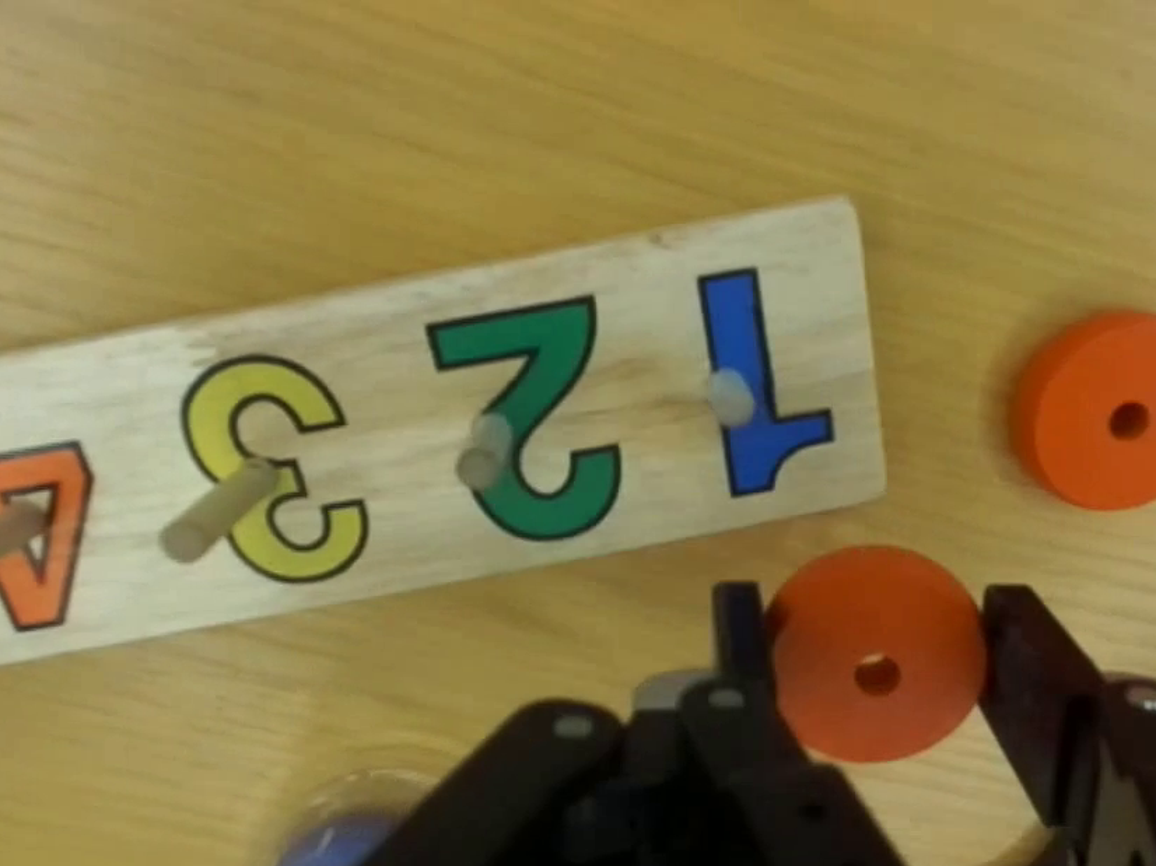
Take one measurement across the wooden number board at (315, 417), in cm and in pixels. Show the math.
Real size ≈ 5.4 cm
Edges: (294, 304), (349, 599)
Size in the image = √((349 - 294)² + (599 - 304)²) = 300 px
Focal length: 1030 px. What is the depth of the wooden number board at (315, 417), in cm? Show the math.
Distance from the camera = focal length × real size / size in the image = 1030 × 5.4 / 300 = 18.5 cm
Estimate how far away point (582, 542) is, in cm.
18.9
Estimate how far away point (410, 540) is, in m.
0.187
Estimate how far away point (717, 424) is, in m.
0.182
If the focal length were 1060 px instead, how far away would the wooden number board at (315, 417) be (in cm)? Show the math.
Distance from the camera = focal length × real size / size in the image = 1060 × 5.4 / 300 = 19.1 cm
